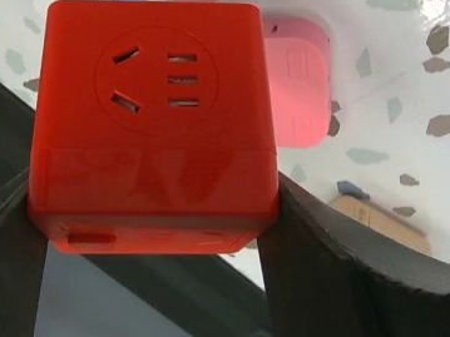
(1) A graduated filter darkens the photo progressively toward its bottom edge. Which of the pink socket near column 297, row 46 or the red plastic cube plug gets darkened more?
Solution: the red plastic cube plug
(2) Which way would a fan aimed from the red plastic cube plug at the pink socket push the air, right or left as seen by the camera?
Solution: right
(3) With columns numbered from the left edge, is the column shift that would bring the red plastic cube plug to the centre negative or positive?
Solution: positive
